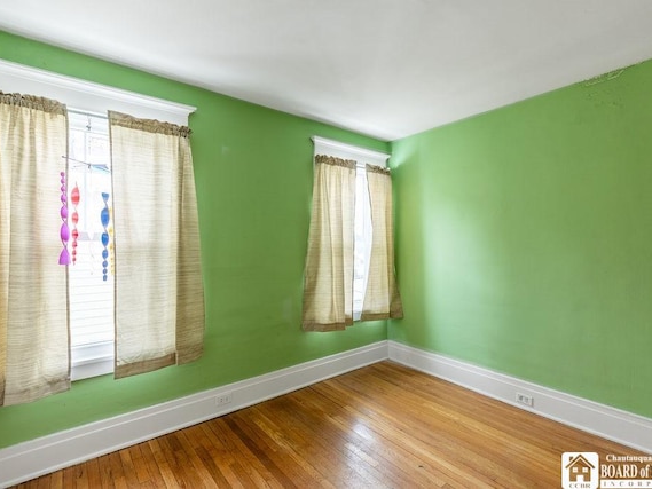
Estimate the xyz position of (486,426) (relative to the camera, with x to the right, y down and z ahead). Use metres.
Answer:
(1.21, 1.37, 2.25)

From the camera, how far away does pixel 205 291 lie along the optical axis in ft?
8.06

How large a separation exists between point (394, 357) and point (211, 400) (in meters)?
2.05

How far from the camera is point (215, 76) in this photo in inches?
90.3

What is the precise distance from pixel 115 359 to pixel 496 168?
3282 mm

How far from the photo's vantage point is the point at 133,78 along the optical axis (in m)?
2.20

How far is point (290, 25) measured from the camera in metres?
1.74

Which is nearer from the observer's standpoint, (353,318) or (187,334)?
(187,334)

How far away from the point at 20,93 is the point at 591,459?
13.4ft

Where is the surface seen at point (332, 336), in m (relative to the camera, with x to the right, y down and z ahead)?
(0.08, 0.95, 3.21)

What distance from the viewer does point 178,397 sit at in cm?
234

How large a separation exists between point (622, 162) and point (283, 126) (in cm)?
263

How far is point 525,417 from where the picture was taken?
2.36 meters

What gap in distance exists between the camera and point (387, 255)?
139 inches

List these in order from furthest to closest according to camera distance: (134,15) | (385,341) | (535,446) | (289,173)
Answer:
(385,341)
(289,173)
(535,446)
(134,15)

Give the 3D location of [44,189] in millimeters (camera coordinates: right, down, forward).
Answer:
(-1627, -319, 1881)

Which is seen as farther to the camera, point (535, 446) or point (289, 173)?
point (289, 173)

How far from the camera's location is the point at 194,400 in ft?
7.83

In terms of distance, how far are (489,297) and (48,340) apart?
3.23 meters

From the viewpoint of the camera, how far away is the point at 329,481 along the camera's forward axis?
5.85 ft

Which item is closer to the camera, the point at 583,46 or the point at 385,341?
the point at 583,46

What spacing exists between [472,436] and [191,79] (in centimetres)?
330

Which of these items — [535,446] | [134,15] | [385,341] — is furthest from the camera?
[385,341]
